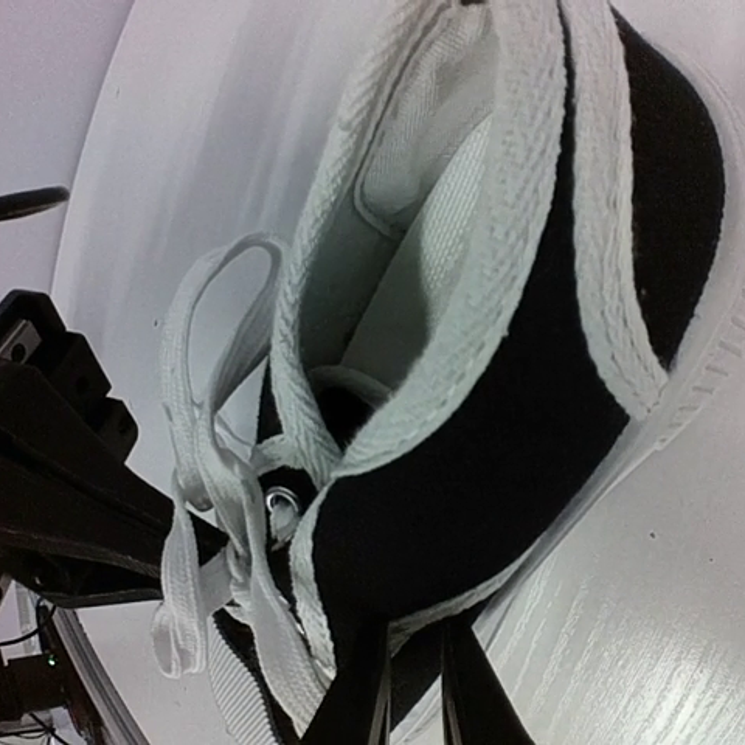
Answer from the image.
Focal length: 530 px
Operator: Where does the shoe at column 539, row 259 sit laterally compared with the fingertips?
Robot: Approximately 0.5 inches to the right.
